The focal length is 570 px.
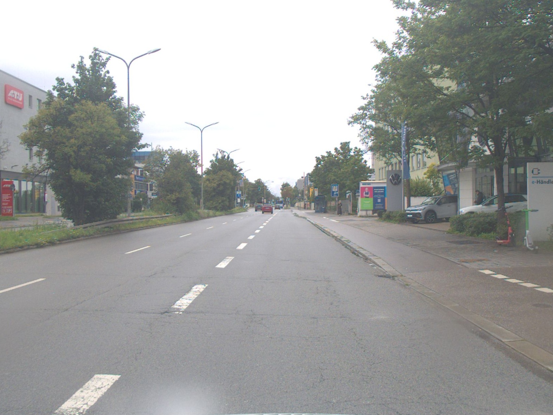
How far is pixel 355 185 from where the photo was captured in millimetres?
64883

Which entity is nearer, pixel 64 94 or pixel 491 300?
pixel 491 300

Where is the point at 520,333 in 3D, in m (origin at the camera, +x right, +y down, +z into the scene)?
(2.97, 1.46, 6.97)

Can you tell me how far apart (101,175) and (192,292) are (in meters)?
18.1

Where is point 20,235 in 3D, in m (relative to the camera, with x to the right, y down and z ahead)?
(-8.21, 0.86, 17.96)

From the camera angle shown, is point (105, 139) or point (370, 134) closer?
point (105, 139)

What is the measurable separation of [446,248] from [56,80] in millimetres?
19050

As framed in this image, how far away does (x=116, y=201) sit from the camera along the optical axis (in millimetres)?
28304

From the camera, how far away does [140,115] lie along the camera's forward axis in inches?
1059

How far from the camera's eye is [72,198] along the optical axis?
82.5 ft

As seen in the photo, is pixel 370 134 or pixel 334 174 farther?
pixel 334 174

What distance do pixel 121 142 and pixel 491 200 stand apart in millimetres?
17983

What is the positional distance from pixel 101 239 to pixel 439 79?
15.1 metres

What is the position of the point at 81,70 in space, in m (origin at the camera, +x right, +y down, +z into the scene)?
(-9.39, -6.30, 27.00)

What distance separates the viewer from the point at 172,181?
45226 millimetres

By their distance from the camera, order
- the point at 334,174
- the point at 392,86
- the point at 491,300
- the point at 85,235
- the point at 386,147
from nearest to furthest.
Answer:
1. the point at 491,300
2. the point at 85,235
3. the point at 392,86
4. the point at 386,147
5. the point at 334,174

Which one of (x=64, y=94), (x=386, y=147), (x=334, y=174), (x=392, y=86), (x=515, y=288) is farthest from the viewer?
(x=334, y=174)

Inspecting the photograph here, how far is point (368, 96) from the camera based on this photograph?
39981 millimetres

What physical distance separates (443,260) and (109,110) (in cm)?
1561

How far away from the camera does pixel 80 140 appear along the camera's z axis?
931 inches

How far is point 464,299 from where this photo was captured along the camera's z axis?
31.6 feet

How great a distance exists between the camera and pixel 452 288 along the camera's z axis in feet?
35.7

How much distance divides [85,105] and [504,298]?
19.3m
